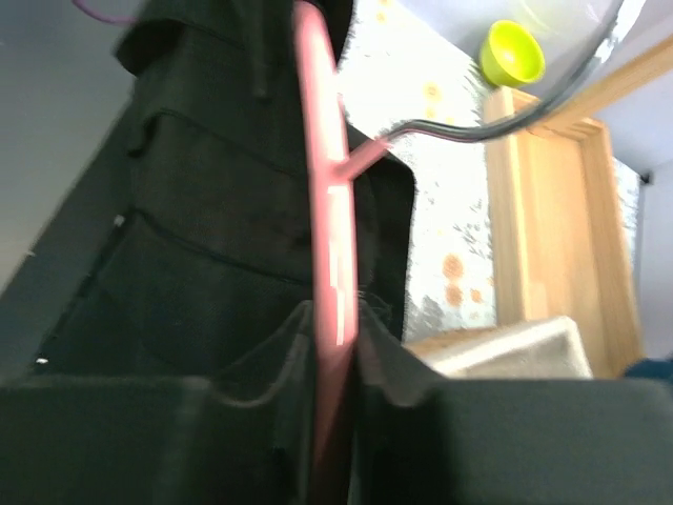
How far is the spot at (195,303) from me, looking through this camera (cm)? Roughly is fine. Reply in plain English.
The distance between the camera and the spot at (195,303) comes out to 17 centimetres.
Depth of the spot at (481,31) from the viewer (cm)? Roughly is fine. Reply in plain English.
The distance between the camera and the spot at (481,31) comes out to 70 centimetres.
Taking depth into account, what's the distance between the spot at (559,253) and the spot at (159,346) (cm)? Roughly is fine. Reply in plain English.
The distance separating the spot at (559,253) and the spot at (159,346) is roughly 66 centimetres.
